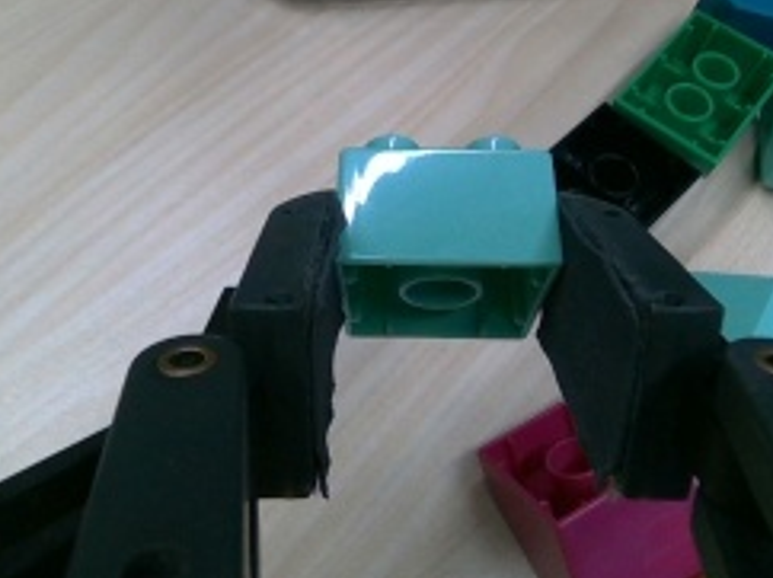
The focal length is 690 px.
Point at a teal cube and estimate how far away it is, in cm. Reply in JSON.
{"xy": [448, 241], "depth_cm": 9.5}
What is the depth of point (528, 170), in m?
0.101
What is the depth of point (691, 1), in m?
0.243
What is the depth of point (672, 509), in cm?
13.4
